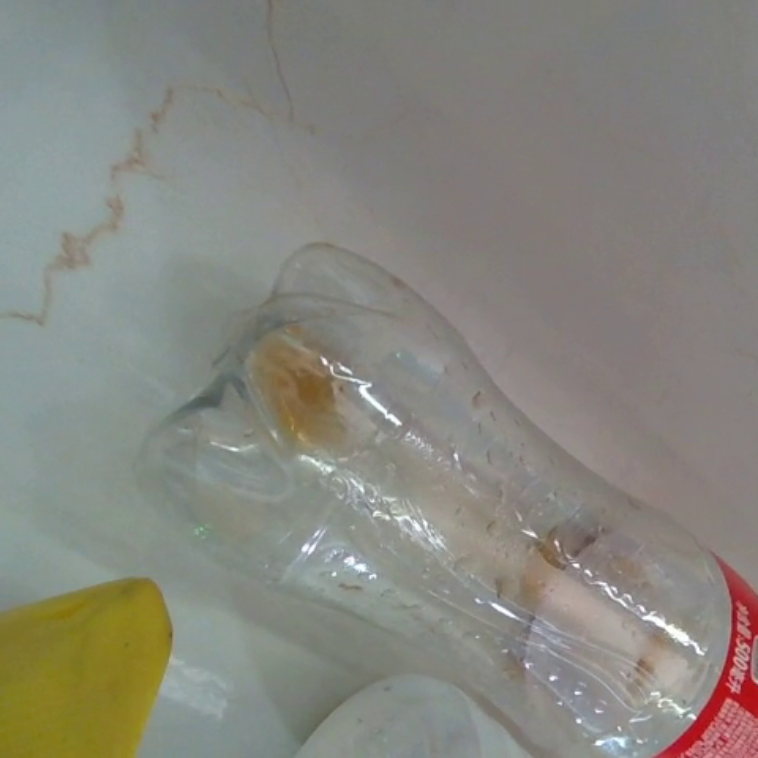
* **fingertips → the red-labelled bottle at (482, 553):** 22 mm
